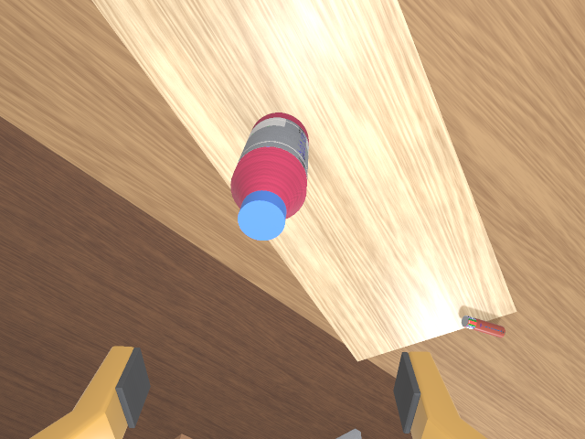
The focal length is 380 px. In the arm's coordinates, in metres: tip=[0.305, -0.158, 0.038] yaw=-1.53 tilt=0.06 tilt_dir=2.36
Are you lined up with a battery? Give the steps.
Battery: pixel (483, 326)
Going straight down, the gripper lands at: (291, 198)
Error right in the image: about 0.224 m
Error up in the image: about -0.222 m
Image right, in the arm's axes = (cos(yaw), sin(yaw)) = (cos(-1.53), sin(-1.53)) = (0.041, -0.999)
Image up, in the arm's axes = (-sin(yaw), cos(yaw)) = (0.999, 0.041)
Move = error right * image right + error up * image up = 0.224 * (0.041, -0.999) + (-0.222) * (0.999, 0.041) = (-0.213, -0.233) m
Goal = tip + move = (0.305, -0.158) + (-0.213, -0.233) = (0.092, -0.391) m
Distance to move = sqrt((-0.213)^2 + (-0.233)^2) = 0.316 m
Lined up (within 0.02 m)? 0.316 >= 0.02, so no
